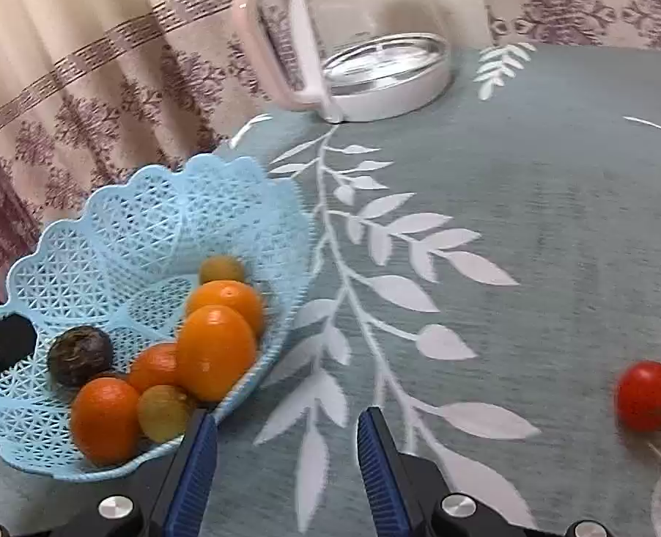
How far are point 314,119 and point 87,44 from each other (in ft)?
1.692

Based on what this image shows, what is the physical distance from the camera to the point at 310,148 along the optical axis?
383 millimetres

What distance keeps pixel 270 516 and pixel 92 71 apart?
794 millimetres

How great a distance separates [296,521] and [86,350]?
0.155 m

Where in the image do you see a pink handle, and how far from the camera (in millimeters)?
(250, 32), 334 millimeters

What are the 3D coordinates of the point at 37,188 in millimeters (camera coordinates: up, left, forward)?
(235, 784, 1028)

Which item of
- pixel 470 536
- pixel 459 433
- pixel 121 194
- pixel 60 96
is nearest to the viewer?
pixel 470 536

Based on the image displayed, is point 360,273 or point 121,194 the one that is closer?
point 360,273

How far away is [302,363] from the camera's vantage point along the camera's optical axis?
21.6 centimetres

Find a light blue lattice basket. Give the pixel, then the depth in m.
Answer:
(145, 233), 0.297 m

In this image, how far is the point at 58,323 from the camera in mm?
260

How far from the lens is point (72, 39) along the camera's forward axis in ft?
2.057

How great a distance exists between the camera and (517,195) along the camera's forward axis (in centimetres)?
25.9

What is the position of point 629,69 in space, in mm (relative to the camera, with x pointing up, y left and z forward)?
(199, -297, 340)

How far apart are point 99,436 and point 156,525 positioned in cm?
11.5

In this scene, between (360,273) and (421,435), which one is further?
(360,273)

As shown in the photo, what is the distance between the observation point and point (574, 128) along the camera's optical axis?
0.293 metres

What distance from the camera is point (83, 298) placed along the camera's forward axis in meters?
0.277

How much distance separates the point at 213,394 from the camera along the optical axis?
0.585 ft

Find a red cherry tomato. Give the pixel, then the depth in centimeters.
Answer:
(647, 396), 12.9 centimeters
